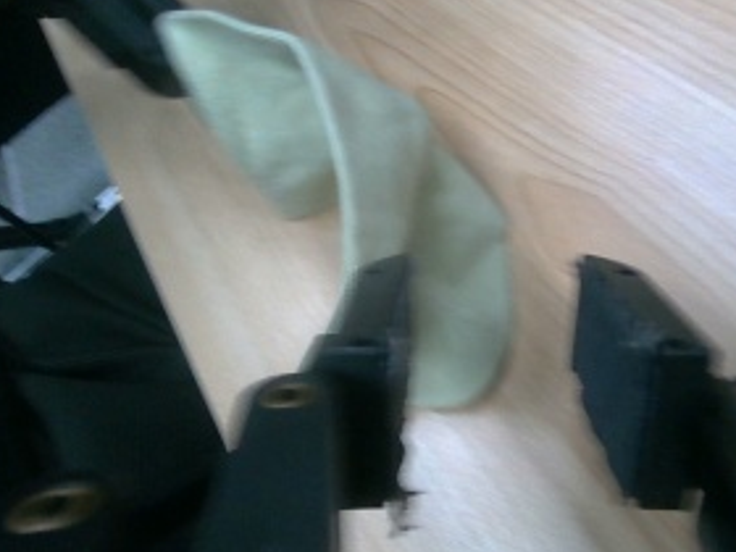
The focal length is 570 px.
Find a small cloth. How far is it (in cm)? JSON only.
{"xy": [424, 203], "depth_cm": 17.6}
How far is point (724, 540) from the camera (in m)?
0.062
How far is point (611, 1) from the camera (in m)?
0.192
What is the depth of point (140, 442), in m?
0.214
